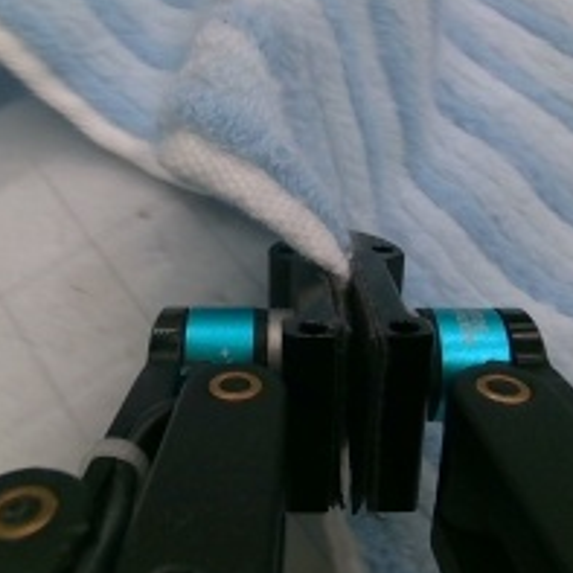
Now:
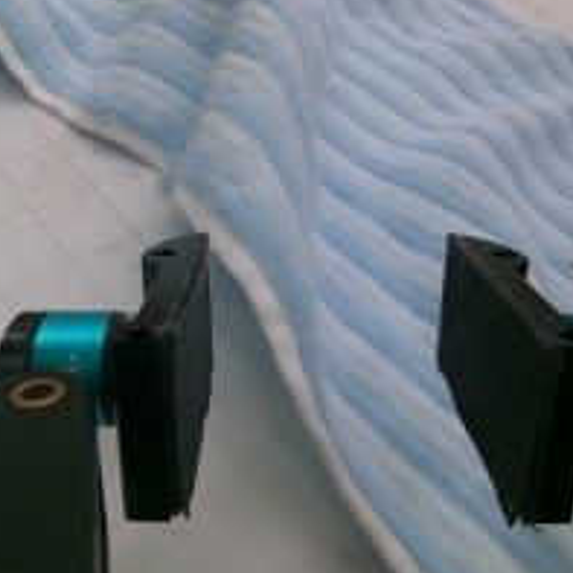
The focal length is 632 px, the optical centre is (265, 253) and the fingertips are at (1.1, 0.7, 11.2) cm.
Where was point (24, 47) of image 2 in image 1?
[60, 59]
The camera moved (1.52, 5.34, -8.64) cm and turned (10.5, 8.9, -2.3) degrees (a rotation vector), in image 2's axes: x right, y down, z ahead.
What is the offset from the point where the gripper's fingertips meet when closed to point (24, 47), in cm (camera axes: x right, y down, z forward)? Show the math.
Match in image 1: (60, 59)
Lens distortion: small
Corrected for the turn = (60, 59) rotated by (-10.5, -8.9, 2.3) degrees = (-38, 162)
Disparity in y = 162 − 47 = 115 px
Pixels from centre = 162 − 253 = -91 px
Depth = (focal length × move down − pixels from centre × move ahead) ÷ disparity = (632 × 5.34 − (-91) × (-8.64)) ÷ 115 = (3374.88 − 786.24) ÷ 115 = 2588.64 ÷ 115 = 22.5 cm
Right of the camera = (x − centre x) × depth ÷ focal length = (24 − 265) × 22.5 ÷ 632 = -8.6 cm
Down from the camera = (y − centre y) × depth ÷ focal length = (47 − 253) × 22.5 ÷ 632 = -7.3 cm
From the fingertips = (right, down, depth) − fingertips = (-8.6, -7.3, 22.5) − (1.1, 0.7, 11.2) = (-9.7, -8.0, 11.3) cm
Would closing now pinch that exact spot? no
